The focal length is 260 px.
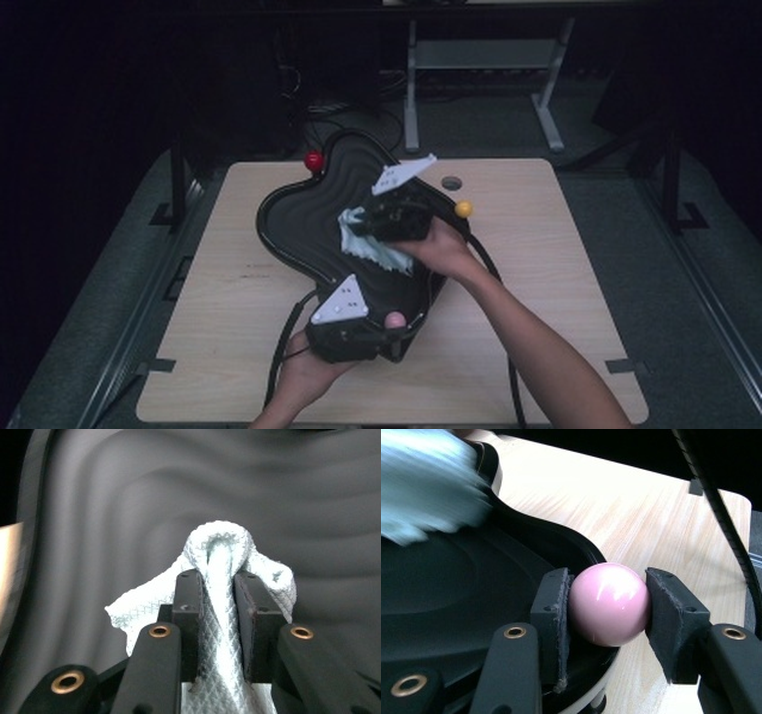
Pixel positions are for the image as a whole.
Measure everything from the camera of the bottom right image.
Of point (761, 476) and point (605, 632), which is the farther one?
point (761, 476)

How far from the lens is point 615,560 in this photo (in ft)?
0.980

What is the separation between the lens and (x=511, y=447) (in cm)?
49.9

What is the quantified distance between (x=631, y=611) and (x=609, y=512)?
291mm

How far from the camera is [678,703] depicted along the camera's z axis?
0.196m

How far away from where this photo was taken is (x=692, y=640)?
72 mm

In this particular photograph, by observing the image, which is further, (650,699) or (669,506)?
(669,506)

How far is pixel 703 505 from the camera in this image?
379 mm

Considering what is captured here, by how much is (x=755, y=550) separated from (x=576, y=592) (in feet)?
4.865

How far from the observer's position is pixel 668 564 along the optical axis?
0.296 metres

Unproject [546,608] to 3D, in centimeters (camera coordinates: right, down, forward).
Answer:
(-0.7, 1.1, 7.8)

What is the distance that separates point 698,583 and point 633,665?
0.407 feet

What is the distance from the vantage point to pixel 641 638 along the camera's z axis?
0.233 meters

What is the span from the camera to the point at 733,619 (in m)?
0.247

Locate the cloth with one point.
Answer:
[395,482]

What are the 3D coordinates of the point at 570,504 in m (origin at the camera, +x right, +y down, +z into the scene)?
(0.000, -0.096, 0.374)

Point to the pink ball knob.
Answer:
(609, 604)

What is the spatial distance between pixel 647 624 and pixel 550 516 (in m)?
0.280

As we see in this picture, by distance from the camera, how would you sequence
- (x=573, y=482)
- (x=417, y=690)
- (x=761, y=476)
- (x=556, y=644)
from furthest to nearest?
(x=761, y=476) > (x=573, y=482) > (x=556, y=644) > (x=417, y=690)
